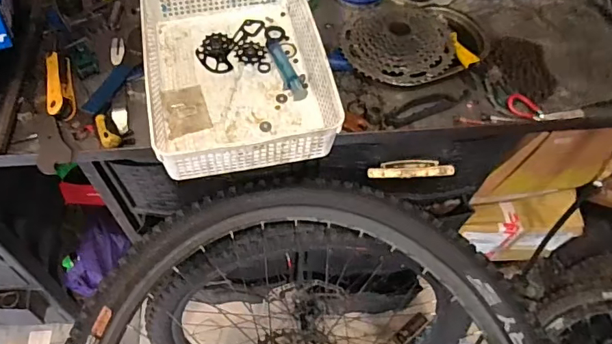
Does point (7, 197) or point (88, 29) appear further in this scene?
point (7, 197)

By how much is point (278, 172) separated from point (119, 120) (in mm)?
271

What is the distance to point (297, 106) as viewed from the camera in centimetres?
69.4

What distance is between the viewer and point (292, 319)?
106.1 cm

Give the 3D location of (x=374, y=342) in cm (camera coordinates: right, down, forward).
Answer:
(18.2, 47.1, 135.2)

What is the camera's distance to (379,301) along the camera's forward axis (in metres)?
1.367

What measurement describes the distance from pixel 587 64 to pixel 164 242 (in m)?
0.736

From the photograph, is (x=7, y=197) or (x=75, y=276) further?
(x=75, y=276)

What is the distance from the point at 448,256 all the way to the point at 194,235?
0.395m

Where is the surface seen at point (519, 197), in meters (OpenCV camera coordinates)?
(0.485, 0.056, 1.151)

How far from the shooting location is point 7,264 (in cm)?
100.8

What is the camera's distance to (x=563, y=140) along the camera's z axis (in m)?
0.870

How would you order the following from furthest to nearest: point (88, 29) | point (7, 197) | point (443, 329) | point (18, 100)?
1. point (443, 329)
2. point (7, 197)
3. point (88, 29)
4. point (18, 100)

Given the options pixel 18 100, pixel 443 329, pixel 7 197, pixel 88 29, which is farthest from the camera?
pixel 443 329

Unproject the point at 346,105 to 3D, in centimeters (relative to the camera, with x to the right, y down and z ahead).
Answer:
(5.9, -10.3, 72.8)

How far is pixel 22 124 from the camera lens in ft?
2.235

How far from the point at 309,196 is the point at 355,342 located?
0.709 m

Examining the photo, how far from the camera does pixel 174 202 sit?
0.848 meters

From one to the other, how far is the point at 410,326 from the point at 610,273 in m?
0.507

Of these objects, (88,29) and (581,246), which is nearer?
(88,29)

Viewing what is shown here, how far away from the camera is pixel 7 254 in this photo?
0.972 meters

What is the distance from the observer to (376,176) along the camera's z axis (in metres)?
0.791

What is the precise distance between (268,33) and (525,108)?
408mm
